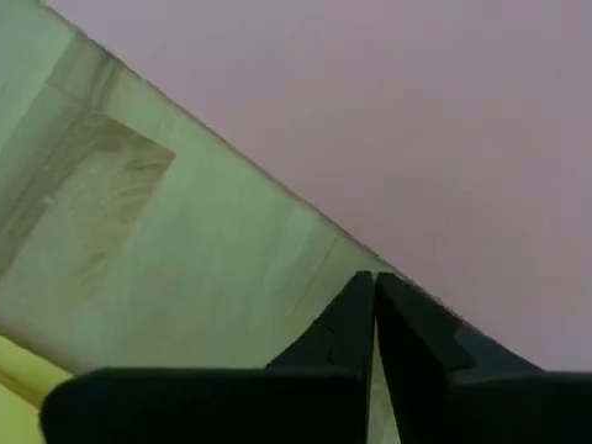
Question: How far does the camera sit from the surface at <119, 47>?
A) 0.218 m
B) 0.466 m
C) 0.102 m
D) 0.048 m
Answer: C) 0.102 m

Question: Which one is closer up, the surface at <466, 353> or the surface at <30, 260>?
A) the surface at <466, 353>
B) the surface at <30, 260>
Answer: A) the surface at <466, 353>

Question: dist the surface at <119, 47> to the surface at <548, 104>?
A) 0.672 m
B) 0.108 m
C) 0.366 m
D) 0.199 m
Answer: B) 0.108 m

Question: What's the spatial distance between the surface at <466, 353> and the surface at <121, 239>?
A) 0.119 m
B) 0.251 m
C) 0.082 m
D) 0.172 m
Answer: C) 0.082 m

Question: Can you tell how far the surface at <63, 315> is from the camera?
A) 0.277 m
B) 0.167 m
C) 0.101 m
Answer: C) 0.101 m

